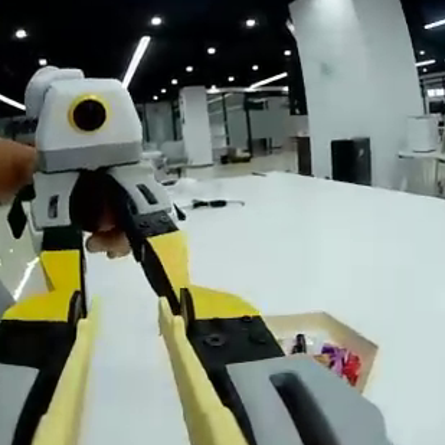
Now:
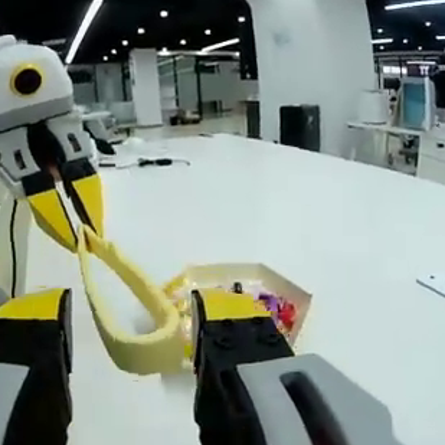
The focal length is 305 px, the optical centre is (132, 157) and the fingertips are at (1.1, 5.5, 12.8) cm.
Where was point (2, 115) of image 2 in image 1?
[56, 152]
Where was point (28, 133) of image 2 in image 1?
[80, 177]
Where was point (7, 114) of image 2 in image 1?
[64, 152]
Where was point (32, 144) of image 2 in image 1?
[83, 187]
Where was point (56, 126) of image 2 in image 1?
[123, 174]
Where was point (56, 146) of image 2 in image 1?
[124, 195]
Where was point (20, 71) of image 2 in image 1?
[81, 102]
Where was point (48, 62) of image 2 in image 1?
[114, 94]
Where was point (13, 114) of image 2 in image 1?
[71, 153]
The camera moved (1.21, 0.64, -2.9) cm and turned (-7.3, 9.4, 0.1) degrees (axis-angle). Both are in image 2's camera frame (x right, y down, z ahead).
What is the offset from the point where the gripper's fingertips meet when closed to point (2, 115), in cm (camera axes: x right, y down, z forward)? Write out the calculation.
Match in image 1: (56, 152)
Lens distortion: too large to triangulate
Depth ~ 24.0 cm
Right of the camera ~ -11.0 cm
Down from the camera ~ -3.5 cm
From the fingertips = (right, down, depth) - fingertips = (-11.0, -3.5, 24.0) - (1.1, 5.5, 12.8) = (-12.1, -9.0, 11.2) cm
Between the fingers? no
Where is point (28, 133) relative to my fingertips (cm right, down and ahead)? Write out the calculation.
Match in image 1: (80, 177)
Lens distortion: small
With the camera's turn undone = (80, 177) rotated by (7.3, -9.4, -0.1) degrees = (26, 138)
Parallax in y = 138 - 133 = 5 px, too small to triangulate
Depth ~ 25.8 cm
Right of the camera ~ -9.2 cm
Down from the camera ~ -2.2 cm
From the fingertips = (right, down, depth) - fingertips = (-9.2, -2.2, 25.8) - (1.1, 5.5, 12.8) = (-10.3, -7.7, 13.0) cm
Between the fingers? no
